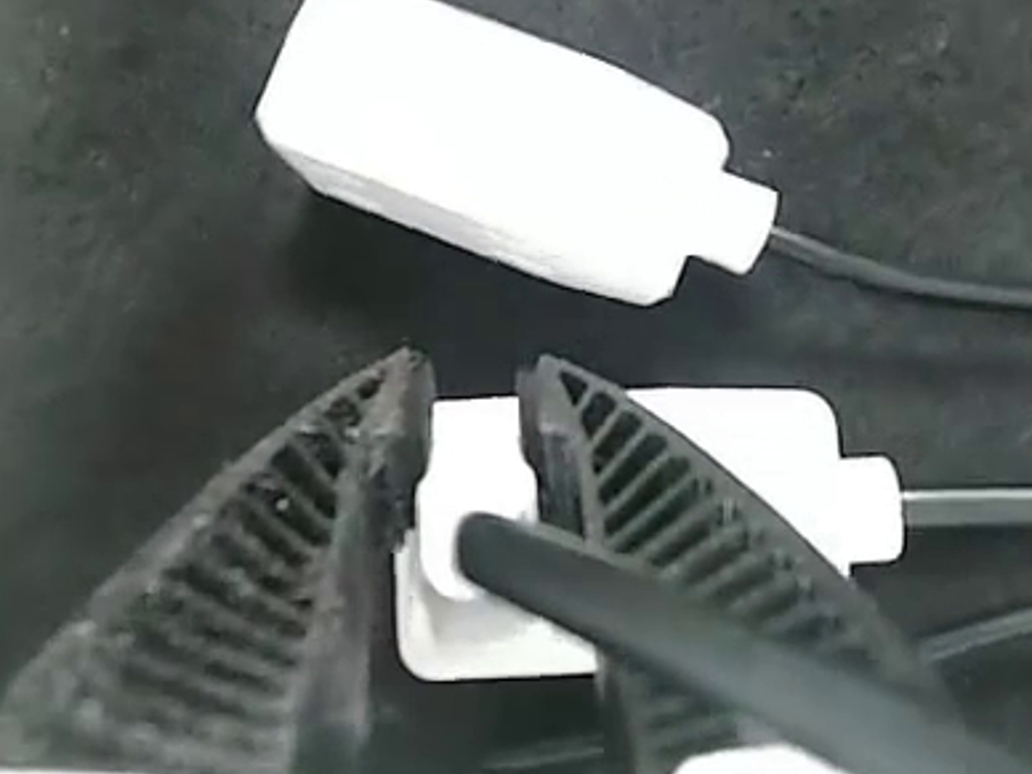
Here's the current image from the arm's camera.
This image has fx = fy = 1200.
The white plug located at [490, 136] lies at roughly 0.125 meters from the camera.
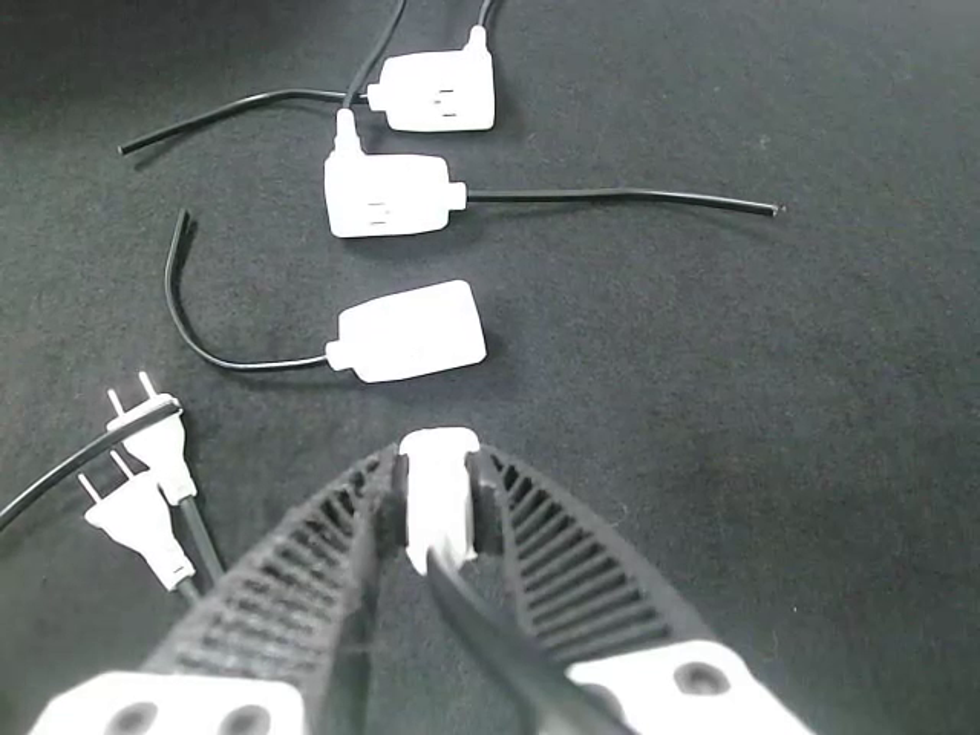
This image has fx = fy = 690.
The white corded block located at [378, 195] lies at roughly 0.266 meters from the camera.
